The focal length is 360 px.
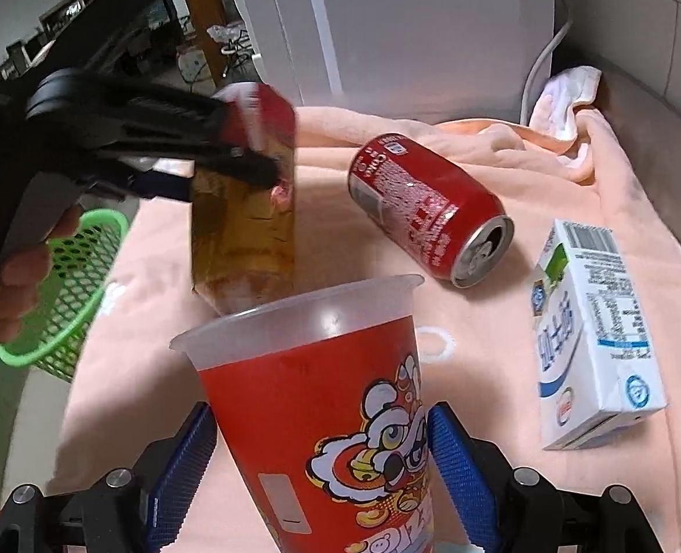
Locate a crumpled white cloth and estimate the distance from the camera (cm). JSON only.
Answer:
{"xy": [564, 95], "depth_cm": 27.5}

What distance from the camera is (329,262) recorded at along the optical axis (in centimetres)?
25.3

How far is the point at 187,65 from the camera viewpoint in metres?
3.28

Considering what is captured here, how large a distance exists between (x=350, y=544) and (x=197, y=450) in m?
0.05

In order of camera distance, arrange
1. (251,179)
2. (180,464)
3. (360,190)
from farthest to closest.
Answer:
(360,190) → (251,179) → (180,464)

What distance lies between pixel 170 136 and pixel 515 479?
162 mm

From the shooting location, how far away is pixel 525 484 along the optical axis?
6.6 centimetres

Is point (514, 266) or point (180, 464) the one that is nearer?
point (180, 464)

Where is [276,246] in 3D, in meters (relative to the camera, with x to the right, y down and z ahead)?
(-0.035, -0.017, 0.193)

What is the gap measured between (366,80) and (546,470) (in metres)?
0.34

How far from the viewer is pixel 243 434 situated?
0.294 feet

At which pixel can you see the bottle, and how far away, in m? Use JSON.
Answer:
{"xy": [246, 223], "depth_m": 0.184}

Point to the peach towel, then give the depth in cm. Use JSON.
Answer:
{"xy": [524, 292], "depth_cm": 21.4}

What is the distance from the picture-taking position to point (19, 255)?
0.11m

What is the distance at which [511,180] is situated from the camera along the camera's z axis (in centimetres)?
26.7

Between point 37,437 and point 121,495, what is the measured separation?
5.271 feet

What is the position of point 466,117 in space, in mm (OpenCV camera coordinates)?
(133, -169, 333)

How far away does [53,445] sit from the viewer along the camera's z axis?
936 millimetres

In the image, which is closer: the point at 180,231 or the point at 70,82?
the point at 70,82

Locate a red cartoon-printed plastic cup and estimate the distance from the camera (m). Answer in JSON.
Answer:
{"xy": [338, 414], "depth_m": 0.085}

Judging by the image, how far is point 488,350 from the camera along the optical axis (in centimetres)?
19.3
